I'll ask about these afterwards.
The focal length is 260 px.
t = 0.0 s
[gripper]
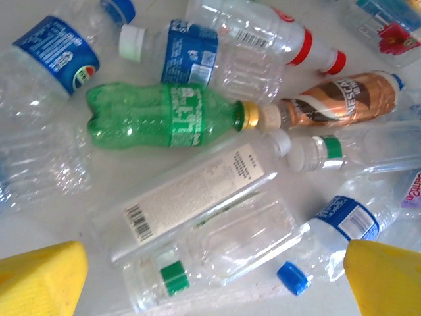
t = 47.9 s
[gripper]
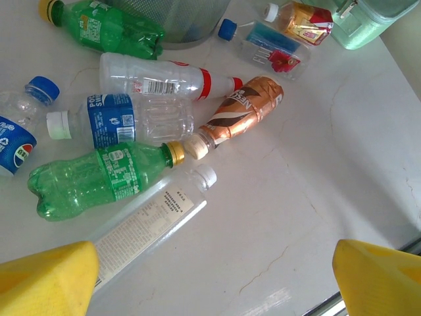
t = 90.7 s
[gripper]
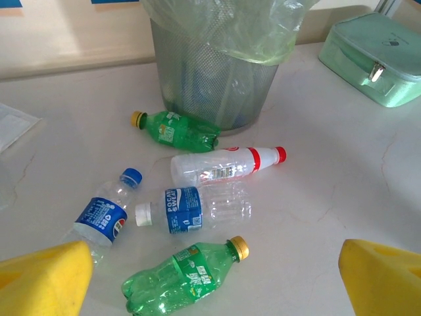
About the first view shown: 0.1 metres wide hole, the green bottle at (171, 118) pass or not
yes
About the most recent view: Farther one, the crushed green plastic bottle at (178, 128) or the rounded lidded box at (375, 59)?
the rounded lidded box
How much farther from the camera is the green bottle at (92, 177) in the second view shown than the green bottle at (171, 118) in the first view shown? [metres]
0.034 metres
